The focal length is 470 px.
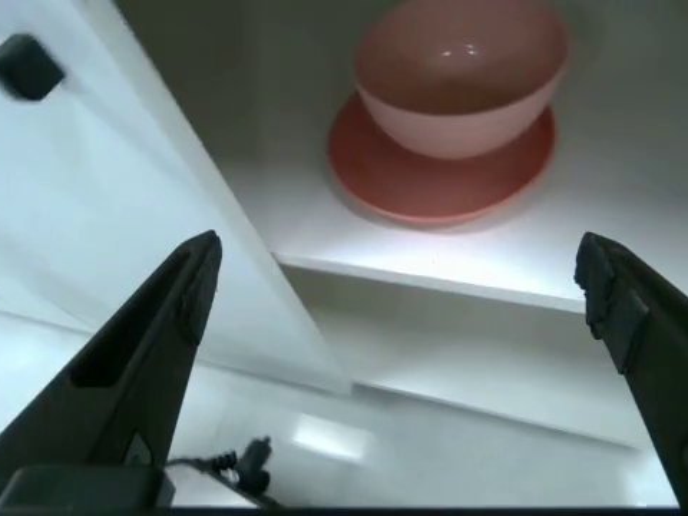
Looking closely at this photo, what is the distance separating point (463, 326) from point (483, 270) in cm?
26.3

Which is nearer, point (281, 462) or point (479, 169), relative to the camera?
point (479, 169)

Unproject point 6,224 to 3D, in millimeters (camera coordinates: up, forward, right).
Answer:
(27, 379, -265)

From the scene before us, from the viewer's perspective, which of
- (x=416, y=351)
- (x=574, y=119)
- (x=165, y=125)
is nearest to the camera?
(x=165, y=125)

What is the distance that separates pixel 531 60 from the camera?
0.297 m

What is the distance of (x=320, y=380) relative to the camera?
599mm

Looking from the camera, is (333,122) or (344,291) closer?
(333,122)

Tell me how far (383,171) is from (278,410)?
46.3 centimetres

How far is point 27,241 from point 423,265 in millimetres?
333

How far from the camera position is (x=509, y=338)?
0.504 m

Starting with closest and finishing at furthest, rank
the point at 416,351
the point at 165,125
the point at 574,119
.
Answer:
the point at 165,125 → the point at 574,119 → the point at 416,351

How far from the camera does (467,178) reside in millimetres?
291

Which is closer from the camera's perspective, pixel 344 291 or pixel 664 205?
pixel 664 205

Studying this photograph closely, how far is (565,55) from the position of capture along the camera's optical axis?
267 mm

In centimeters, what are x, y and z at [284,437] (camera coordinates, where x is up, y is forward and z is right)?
(-24.6, 64.3, -8.1)

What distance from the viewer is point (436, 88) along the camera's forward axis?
33.7cm

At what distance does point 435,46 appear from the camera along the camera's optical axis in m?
0.329

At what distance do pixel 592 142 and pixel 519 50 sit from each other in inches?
3.09

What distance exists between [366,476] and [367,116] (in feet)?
1.507

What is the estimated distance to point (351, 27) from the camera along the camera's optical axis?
0.435m

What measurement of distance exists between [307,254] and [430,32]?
181 mm

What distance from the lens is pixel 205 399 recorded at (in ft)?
2.290

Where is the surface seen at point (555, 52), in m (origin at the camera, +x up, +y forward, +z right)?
(0.126, 0.277, 0.130)
